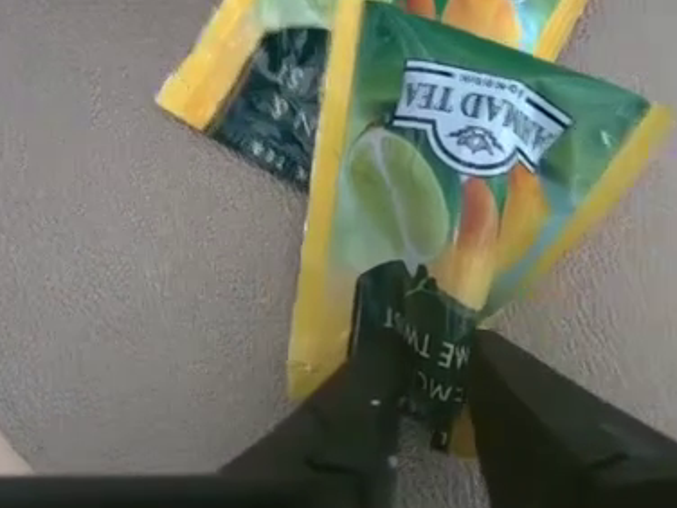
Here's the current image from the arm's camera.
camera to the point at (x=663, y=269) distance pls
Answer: About 11.0 cm.
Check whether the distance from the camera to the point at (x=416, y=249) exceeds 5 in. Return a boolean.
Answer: False
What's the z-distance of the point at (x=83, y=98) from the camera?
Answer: Roughly 11.8 cm.
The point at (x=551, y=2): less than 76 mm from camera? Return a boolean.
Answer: False
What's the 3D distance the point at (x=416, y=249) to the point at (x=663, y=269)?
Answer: Somewhere around 5.2 cm.
